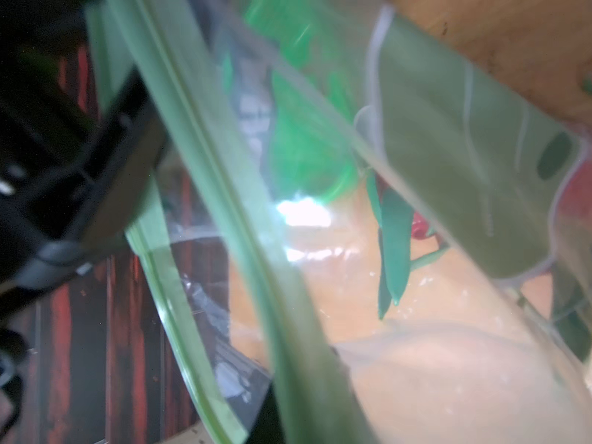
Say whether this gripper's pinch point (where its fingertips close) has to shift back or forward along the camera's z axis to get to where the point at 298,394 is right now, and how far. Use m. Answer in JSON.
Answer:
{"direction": "back", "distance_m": 0.029}

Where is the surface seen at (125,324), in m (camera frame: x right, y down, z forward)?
(-0.422, 0.238, 0.631)

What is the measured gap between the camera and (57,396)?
21.61 inches

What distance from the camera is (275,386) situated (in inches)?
2.81

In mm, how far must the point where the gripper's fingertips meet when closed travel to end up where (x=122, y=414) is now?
783

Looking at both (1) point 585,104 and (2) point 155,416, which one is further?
(2) point 155,416

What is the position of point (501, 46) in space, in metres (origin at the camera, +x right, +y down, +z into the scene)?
(0.213, -0.170, 0.249)

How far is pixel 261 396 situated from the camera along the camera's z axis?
0.237 m

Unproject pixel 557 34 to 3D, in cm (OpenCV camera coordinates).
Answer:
(24.0, -16.0, 21.8)

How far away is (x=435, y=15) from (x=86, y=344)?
2.838ft

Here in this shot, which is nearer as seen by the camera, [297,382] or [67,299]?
[297,382]

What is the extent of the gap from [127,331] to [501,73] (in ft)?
2.754

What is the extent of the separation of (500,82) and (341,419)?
1.065 ft

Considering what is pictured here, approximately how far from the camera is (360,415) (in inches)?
2.57

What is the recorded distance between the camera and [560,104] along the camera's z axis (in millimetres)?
217

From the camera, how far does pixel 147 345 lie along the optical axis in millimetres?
661

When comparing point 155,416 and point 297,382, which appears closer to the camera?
point 297,382

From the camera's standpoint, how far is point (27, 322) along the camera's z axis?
522 mm

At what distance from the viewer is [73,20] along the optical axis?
0.215 ft

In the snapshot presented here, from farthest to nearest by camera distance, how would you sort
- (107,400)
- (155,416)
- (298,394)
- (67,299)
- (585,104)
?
(155,416)
(107,400)
(67,299)
(585,104)
(298,394)

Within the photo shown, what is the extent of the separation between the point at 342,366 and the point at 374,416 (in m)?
0.349

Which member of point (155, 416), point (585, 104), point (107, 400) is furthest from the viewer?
point (155, 416)

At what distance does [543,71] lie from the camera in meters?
0.225

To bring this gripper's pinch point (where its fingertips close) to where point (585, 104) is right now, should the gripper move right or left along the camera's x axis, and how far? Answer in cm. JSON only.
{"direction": "right", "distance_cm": 24.6}

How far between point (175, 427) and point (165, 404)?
0.076 meters

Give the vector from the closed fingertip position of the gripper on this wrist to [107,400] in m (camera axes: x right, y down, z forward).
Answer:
(-0.450, 0.346, 0.510)

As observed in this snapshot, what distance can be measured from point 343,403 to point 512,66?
331mm
